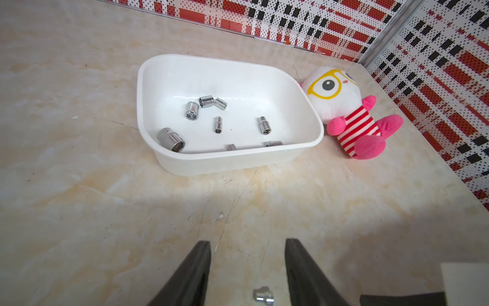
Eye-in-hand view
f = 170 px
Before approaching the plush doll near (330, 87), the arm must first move 15 centimetres right and 4 centimetres up.
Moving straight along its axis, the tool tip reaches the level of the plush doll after 27 centimetres.
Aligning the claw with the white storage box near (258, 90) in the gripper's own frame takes 2 centimetres right and 4 centimetres up.
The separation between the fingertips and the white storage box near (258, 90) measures 28 centimetres.
